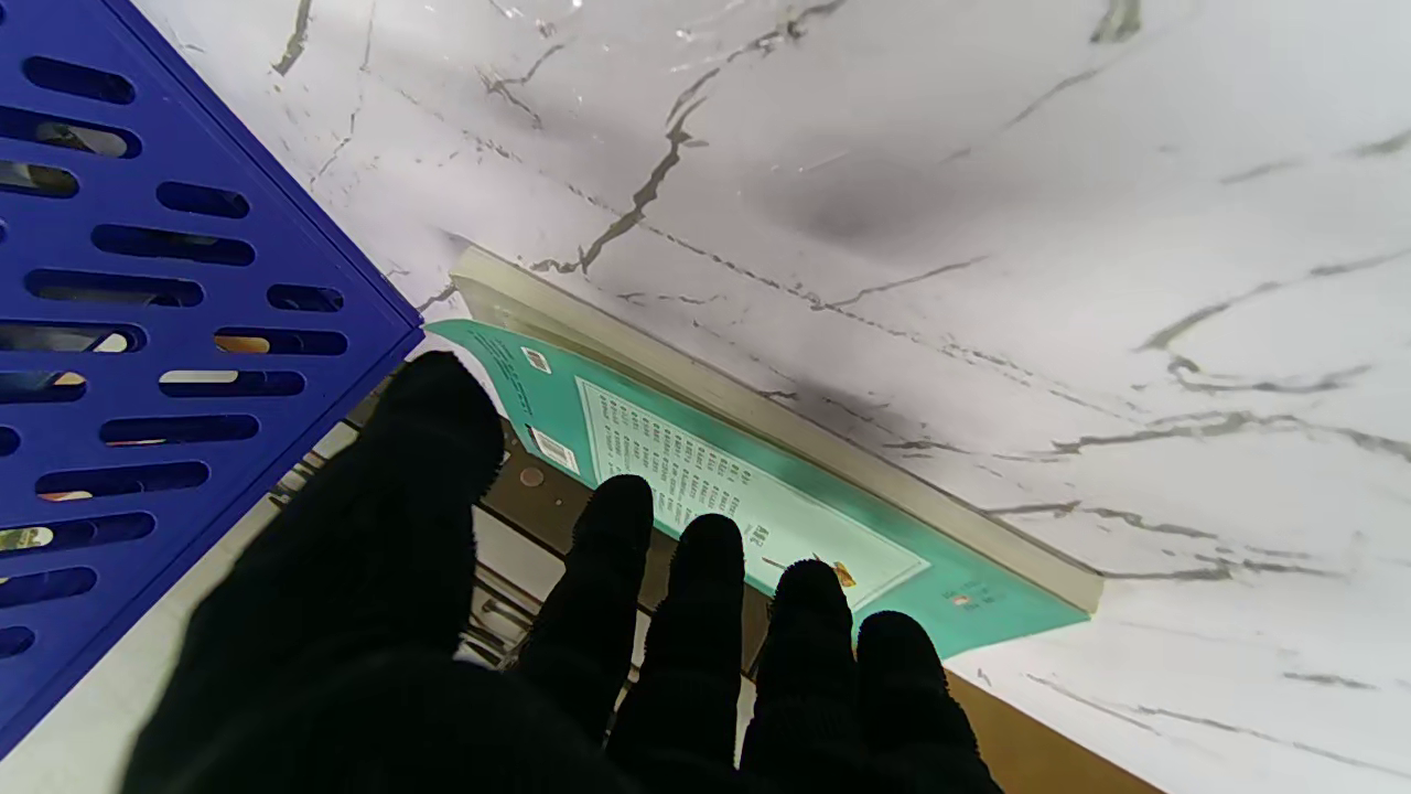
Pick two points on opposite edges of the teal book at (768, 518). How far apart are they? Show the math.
Actual size ≈ 20.6 cm
Edge pixels: (490, 374), (1004, 640)
Size in the image = sqrt((1004 - 490)^2 + (640 - 374)^2) = 579 px
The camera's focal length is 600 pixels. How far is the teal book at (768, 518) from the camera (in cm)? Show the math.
Distance from the camera = focal length * actual size / size in the image = 600 * 20.6 / 579 = 21.3 cm
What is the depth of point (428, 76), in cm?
14.5
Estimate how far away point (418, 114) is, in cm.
15.9
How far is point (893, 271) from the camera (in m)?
0.116
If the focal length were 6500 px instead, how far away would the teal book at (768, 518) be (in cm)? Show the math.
Distance from the camera = focal length * actual size / size in the image = 6500 * 20.6 / 579 = 231.3 cm
